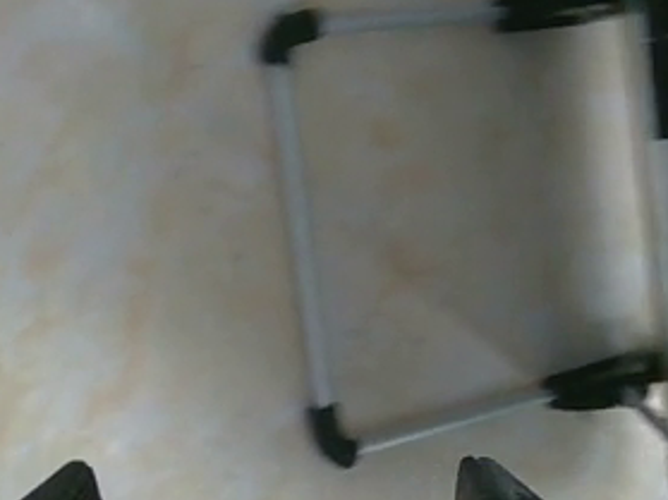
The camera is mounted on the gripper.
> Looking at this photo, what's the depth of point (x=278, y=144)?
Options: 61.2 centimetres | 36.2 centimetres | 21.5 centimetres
36.2 centimetres
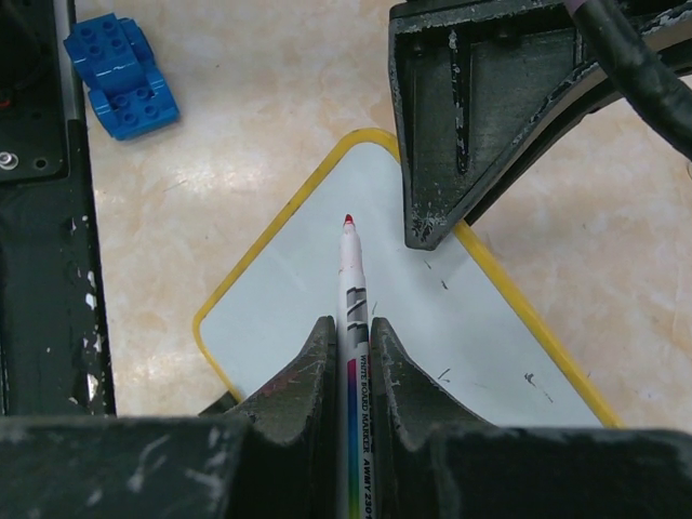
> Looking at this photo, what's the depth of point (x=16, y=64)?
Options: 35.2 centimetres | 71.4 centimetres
35.2 centimetres
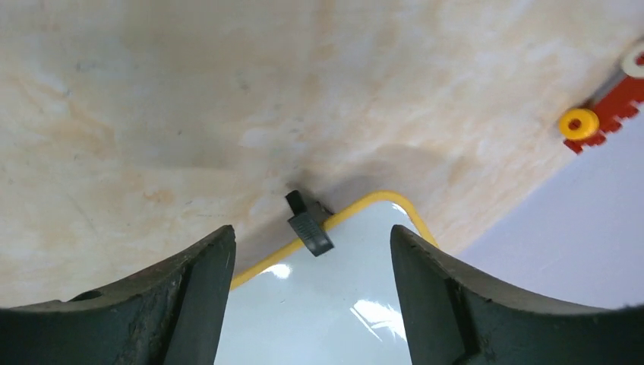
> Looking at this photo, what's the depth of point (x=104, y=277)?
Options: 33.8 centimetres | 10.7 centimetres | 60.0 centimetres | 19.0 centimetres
19.0 centimetres
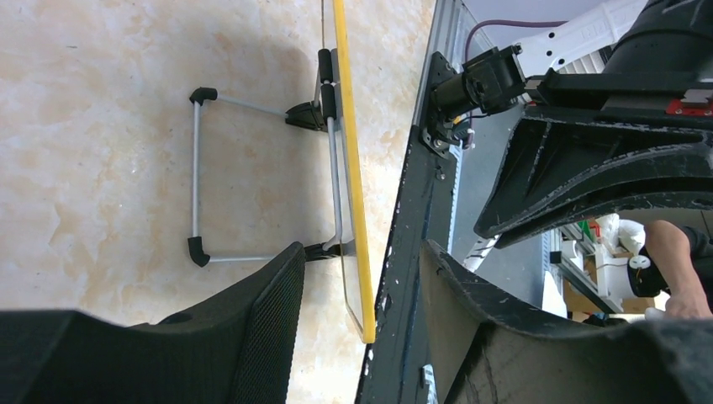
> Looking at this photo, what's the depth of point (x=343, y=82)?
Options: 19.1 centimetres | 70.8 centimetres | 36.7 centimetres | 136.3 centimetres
19.1 centimetres
